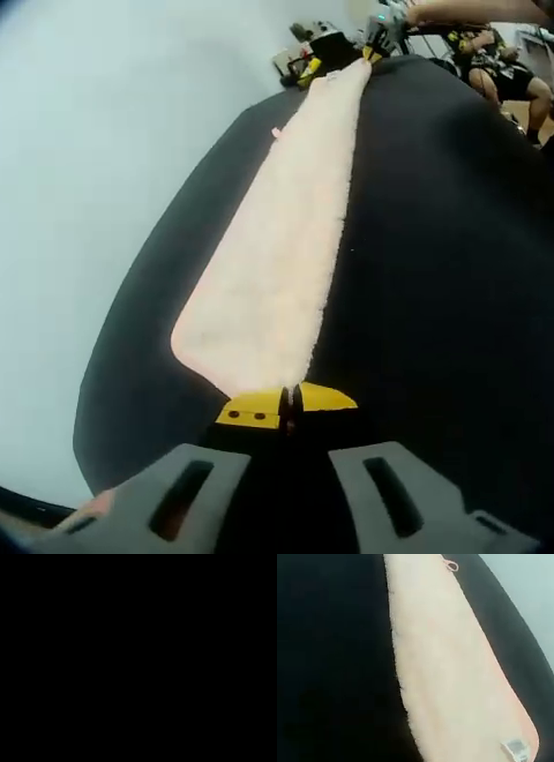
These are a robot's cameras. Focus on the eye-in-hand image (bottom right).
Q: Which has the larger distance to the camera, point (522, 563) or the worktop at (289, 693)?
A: Point (522, 563) is more distant.
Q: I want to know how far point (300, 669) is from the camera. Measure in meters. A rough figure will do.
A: It's about 0.12m away.
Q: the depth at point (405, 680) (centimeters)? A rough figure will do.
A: Looks like 14cm.
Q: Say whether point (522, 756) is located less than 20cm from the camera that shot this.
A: yes
